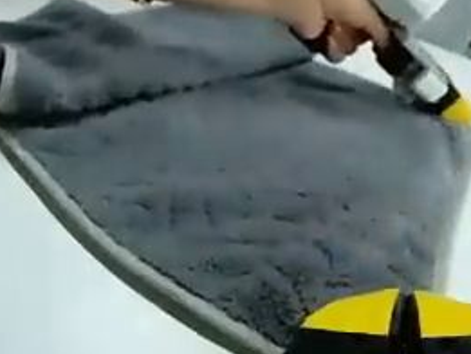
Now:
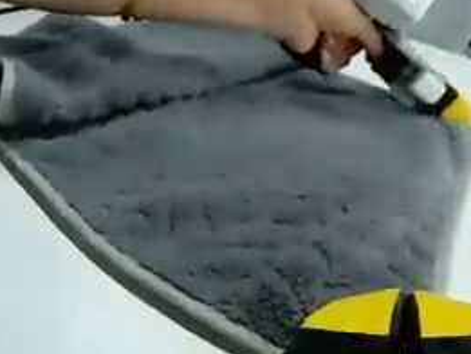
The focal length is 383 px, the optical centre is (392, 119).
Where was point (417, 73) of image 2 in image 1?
moved
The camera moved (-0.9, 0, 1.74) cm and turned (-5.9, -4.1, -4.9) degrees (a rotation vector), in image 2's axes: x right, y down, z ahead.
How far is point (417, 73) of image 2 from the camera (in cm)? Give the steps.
In image 1: it moved, so can't triangulate
Depth by eye ≈ 31.5 cm
